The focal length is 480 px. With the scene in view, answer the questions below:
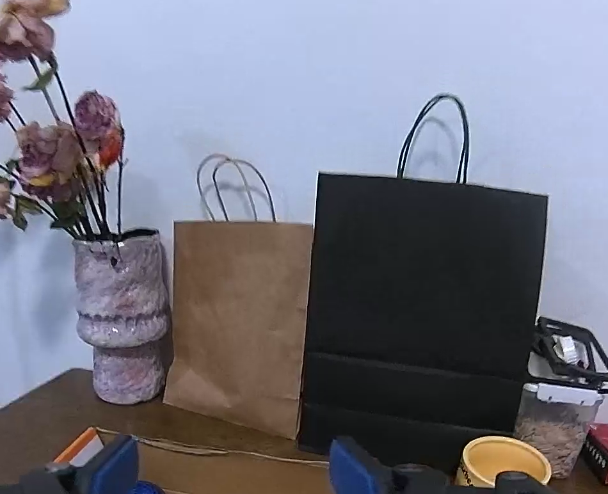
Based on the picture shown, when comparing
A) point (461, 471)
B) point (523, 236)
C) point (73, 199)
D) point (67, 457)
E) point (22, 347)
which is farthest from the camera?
point (22, 347)

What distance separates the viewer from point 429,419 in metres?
0.493

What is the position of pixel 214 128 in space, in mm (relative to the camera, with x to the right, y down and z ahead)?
(-119, -166, 639)

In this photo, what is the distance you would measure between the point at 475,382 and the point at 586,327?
0.205 m

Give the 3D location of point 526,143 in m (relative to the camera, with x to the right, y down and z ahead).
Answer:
(0.277, -0.137, 0.539)

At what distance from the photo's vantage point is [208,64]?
628mm

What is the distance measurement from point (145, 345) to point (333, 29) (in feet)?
1.634

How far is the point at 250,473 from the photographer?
1.329 feet

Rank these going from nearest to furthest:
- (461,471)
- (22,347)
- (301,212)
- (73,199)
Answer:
(461,471)
(73,199)
(301,212)
(22,347)

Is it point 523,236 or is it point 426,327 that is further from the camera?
point 426,327

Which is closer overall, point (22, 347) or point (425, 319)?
point (425, 319)

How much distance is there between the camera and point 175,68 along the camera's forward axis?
640mm

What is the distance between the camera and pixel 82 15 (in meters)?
0.667

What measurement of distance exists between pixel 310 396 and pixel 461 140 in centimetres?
36.0

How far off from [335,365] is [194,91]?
0.416 meters

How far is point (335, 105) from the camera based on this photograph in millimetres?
594

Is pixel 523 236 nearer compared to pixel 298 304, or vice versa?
pixel 523 236

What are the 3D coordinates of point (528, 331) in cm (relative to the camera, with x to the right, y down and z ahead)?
(23.7, 7.7, 45.5)

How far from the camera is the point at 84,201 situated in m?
0.590

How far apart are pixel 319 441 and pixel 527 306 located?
285mm

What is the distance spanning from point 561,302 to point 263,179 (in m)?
0.422

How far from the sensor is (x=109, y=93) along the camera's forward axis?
67.3 cm

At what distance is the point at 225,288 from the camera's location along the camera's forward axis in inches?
23.60
